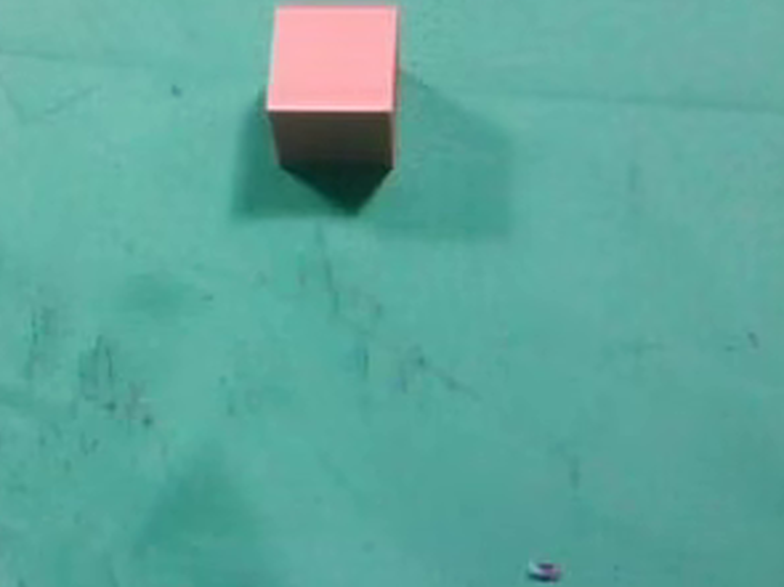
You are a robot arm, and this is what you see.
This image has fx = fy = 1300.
Determine whether the cube is narrower than 1 centimeter. True or false?
=> False.
